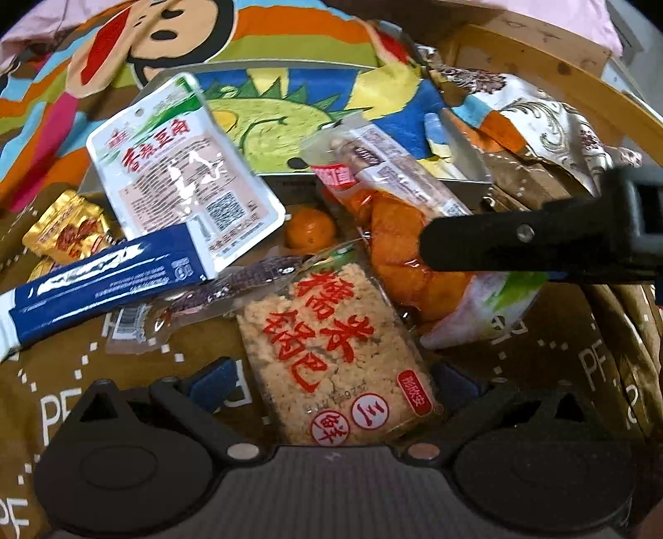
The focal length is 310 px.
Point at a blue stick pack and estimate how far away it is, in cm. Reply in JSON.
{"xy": [104, 286], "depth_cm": 13.7}
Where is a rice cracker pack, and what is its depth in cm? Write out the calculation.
Location: (336, 353)
Edge pixels: (264, 400), (404, 327)
Apparent size = √((404 − 264)² + (400 − 327)²) = 158 px
True size ≈ 7.1 cm
Distance from the camera = focal length × true size / apparent size = 310 × 7.1 / 158 = 13.9 cm
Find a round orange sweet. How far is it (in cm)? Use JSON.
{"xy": [311, 228], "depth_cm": 19.4}
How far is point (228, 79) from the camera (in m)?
0.323
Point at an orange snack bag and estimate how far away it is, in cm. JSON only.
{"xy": [410, 265], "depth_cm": 15.2}
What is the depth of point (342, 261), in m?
0.159
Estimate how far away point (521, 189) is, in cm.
23.7
